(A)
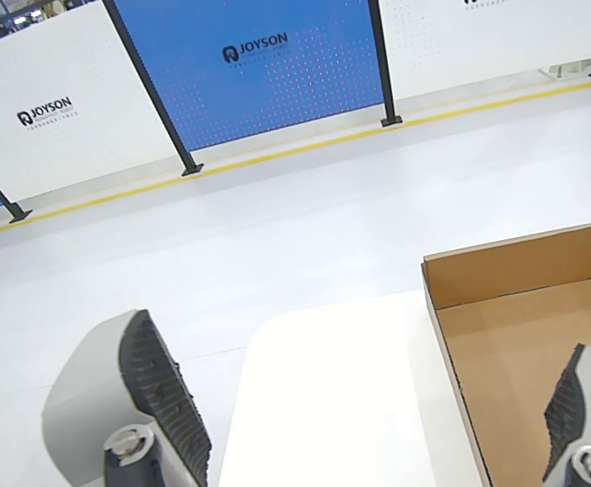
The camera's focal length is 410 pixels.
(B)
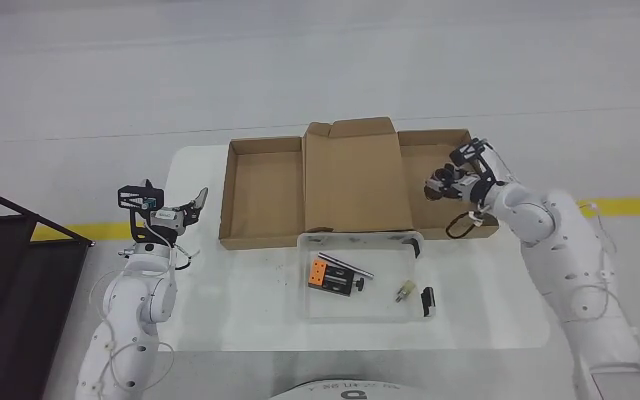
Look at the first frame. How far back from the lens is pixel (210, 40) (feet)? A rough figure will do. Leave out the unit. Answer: 8
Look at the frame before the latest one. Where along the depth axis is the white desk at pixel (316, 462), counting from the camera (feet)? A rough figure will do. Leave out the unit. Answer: 1
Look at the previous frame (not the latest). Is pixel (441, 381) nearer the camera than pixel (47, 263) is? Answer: Yes.
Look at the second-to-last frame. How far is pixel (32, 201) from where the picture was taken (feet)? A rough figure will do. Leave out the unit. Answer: 10
